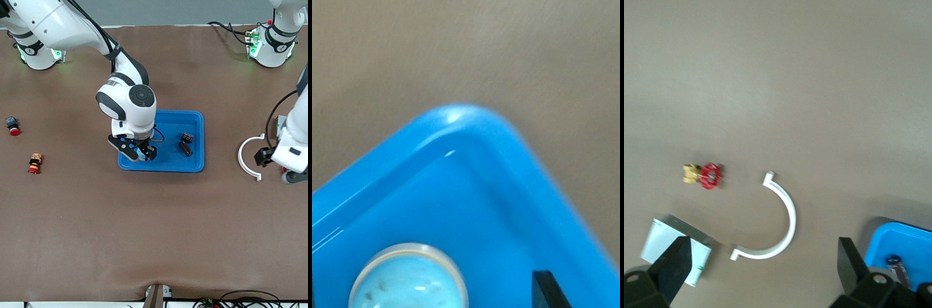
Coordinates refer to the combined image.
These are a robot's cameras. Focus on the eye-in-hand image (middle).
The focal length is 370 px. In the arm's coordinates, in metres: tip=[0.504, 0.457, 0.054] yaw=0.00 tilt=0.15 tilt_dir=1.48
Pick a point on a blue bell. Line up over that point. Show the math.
Blue bell: pixel (409, 305)
Spot straight below the gripper: (425, 259)
Error right in the picture ≈ -0.008 m
Error up in the picture ≈ -0.019 m
Picture right, in the arm's axes = (cos(yaw), sin(yaw)) = (cos(0.00), sin(0.00)) = (1.000, 0.000)
Picture up, in the arm's axes = (-sin(yaw), cos(yaw)) = (0.000, 1.000)
Move = error right · picture right + error up · picture up = -0.008 · (1.000, 0.000) + (-0.019) · (0.000, 1.000) = (-0.008, -0.019) m
Target = tip + move = (0.504, 0.457) + (-0.008, -0.019) = (0.496, 0.438) m
Length of the move = √((-0.008)² + (-0.019)²) = 0.021 m
Lined up to begin with (within 0.02 m)? 0.021 ≥ 0.02, so no
